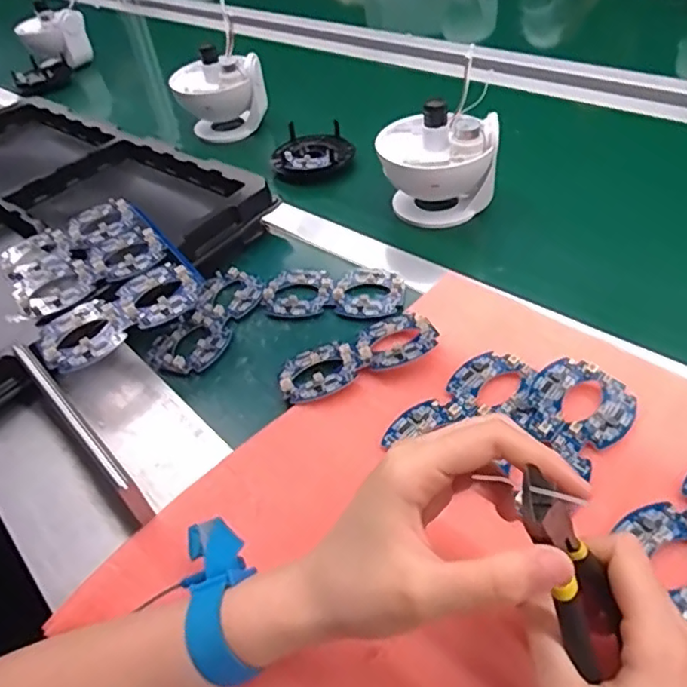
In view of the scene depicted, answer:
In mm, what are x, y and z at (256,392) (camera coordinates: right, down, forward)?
(-69, 39, 466)

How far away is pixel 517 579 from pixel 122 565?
24.4 centimetres

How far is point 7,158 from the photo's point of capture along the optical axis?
78.6 centimetres

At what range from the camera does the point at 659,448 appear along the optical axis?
0.372 metres

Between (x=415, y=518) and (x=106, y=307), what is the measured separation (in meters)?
0.339

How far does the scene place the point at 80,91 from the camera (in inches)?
41.48

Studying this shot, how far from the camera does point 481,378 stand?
426 mm

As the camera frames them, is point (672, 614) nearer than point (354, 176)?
Yes

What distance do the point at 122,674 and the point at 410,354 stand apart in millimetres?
267

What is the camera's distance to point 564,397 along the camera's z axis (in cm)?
40.1

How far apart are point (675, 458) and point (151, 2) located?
1.525m

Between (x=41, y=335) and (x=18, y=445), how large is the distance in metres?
0.084

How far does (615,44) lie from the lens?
146.3 cm

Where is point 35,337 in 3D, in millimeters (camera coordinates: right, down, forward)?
(-242, -5, 463)

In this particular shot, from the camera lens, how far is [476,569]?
0.719 feet

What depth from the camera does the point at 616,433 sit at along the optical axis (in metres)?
0.382

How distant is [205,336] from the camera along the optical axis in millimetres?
505

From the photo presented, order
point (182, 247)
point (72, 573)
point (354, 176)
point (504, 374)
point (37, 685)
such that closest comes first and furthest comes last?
point (37, 685) < point (72, 573) < point (504, 374) < point (182, 247) < point (354, 176)

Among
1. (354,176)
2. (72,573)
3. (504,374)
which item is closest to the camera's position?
(72,573)

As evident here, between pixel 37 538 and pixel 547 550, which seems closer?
pixel 547 550

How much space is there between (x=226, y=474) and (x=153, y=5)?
1.417m

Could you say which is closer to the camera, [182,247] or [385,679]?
[385,679]

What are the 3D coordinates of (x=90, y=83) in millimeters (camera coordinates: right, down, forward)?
(-458, -473, 1052)
